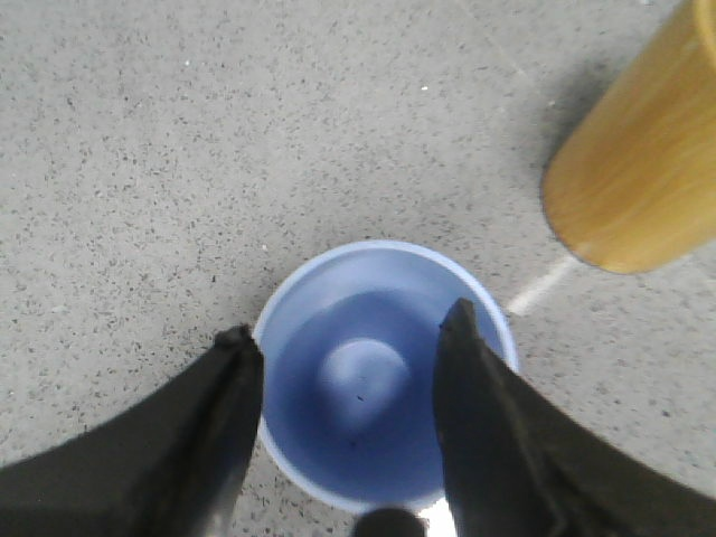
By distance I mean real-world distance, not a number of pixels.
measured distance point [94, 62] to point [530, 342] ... 28.2cm
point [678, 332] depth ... 27.4cm
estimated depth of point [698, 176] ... 19.5cm
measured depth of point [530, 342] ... 26.9cm
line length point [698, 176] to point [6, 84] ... 34.1cm
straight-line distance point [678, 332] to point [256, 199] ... 22.3cm
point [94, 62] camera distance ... 31.3cm
